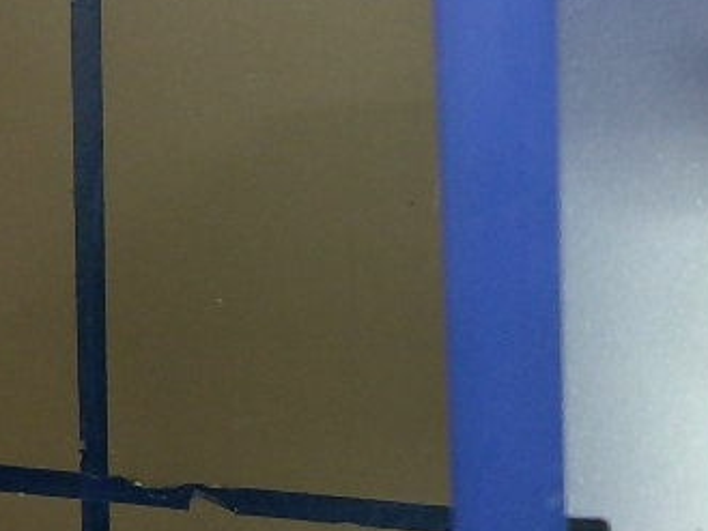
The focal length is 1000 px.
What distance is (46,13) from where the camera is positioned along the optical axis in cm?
33.3

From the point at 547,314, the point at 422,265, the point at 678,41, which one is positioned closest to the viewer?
the point at 547,314

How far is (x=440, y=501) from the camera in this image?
0.335 m

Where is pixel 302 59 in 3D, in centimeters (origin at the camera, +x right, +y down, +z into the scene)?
(-1.6, -6.6, 31.7)

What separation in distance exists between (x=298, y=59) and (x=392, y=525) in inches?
6.22

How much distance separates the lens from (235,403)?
345 mm

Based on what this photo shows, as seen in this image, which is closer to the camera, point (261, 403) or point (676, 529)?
point (676, 529)

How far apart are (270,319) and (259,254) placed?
0.022m

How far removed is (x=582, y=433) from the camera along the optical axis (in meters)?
0.277

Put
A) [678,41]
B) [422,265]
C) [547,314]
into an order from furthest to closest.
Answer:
[422,265] > [678,41] > [547,314]

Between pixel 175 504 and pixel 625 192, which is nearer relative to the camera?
pixel 625 192

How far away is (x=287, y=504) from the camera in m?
0.348

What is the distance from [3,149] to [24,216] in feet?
0.076

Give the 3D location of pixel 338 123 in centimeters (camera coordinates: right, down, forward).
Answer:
(-0.5, -4.5, 31.8)

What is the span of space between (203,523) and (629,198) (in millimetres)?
190

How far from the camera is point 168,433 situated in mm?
352

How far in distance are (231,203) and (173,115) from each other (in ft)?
0.112

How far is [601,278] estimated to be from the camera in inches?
10.53

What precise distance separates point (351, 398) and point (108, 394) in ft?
0.280

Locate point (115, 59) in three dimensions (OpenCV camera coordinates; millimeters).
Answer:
(-77, -67, 331)

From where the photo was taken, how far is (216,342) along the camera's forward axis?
0.342m

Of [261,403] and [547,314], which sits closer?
[547,314]

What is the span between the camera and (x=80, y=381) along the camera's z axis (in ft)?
1.171
